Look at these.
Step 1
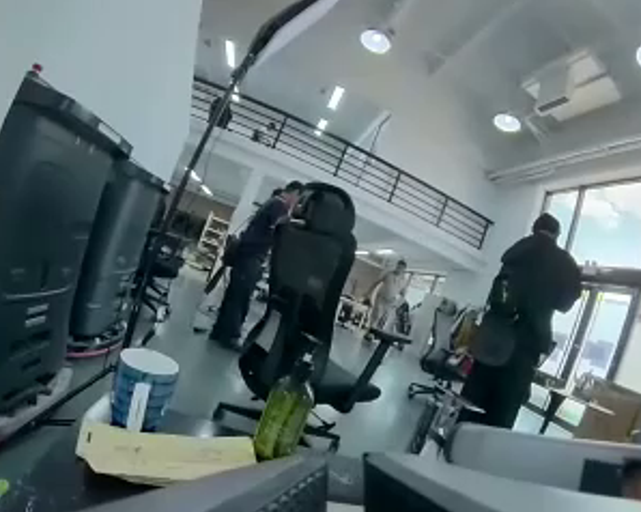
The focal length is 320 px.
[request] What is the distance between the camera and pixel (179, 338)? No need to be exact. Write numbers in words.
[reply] Two hundred thirty-nine centimetres.
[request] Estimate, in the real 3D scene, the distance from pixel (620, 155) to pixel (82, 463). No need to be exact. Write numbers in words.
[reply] Six hundred twenty-nine centimetres.
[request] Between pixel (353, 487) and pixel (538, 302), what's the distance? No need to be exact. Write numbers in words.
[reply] One hundred sixty-seven centimetres.
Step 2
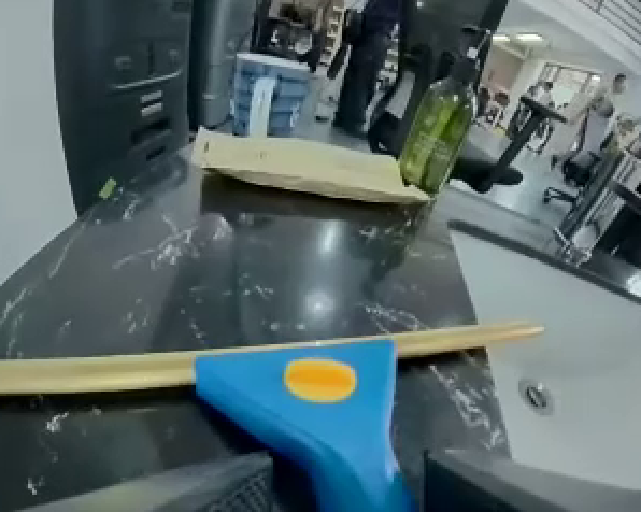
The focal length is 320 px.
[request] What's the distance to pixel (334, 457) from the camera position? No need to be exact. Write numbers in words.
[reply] Nine centimetres.
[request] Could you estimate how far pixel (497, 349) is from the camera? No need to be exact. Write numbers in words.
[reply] Nineteen centimetres.
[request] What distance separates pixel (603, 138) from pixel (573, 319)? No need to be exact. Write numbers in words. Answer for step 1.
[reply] Two hundred ninety-one centimetres.
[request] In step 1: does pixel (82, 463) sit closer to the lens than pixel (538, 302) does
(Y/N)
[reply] Y.
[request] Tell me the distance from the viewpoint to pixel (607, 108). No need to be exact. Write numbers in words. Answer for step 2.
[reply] Two hundred fourteen centimetres.
